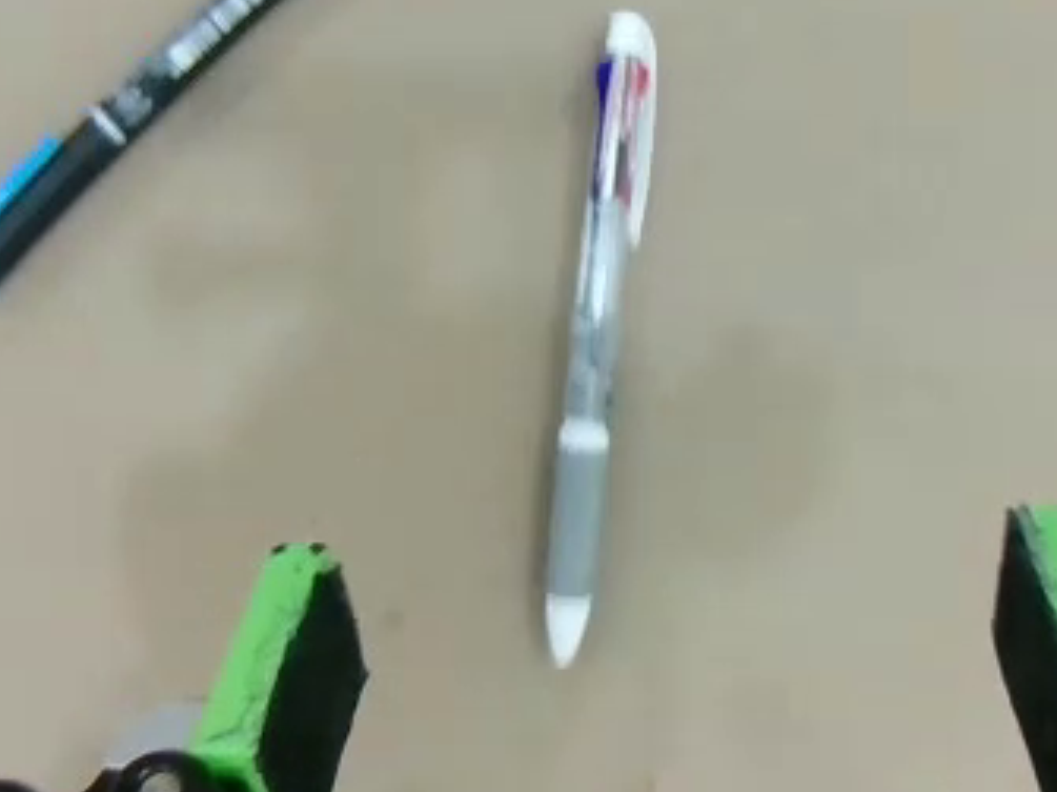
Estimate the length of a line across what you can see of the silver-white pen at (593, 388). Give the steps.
Actual size ≈ 14.8 cm
Opposite edges: (561, 667), (636, 15)
Apparent size = √((636 - 561)² + (667 - 15)²) = 656 px
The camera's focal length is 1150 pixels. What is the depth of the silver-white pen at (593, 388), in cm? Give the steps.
Depth = focal length × actual size / apparent size = 1150 × 14.8 / 656 = 25.9 cm
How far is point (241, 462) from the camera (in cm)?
23.3
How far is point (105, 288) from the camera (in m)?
0.222
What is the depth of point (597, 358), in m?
0.250
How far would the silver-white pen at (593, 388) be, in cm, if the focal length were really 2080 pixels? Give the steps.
Depth = focal length × actual size / apparent size = 2080 × 14.8 / 656 = 46.9 cm
